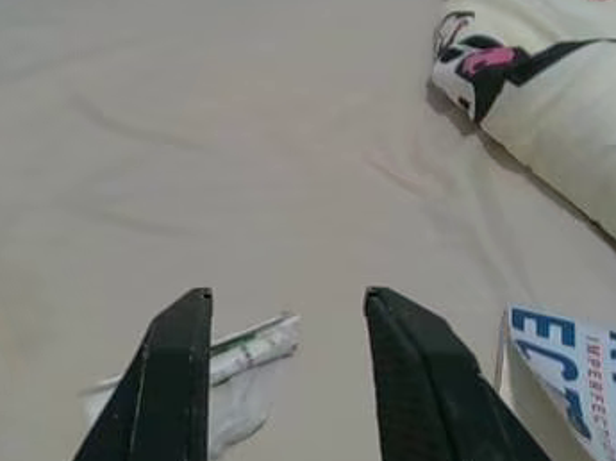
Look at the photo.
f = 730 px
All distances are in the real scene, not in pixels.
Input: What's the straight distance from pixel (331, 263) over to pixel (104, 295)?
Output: around 0.171 m
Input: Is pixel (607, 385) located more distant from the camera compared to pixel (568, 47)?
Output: no
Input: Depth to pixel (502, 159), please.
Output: around 0.642 m
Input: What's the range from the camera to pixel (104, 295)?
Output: around 0.521 m
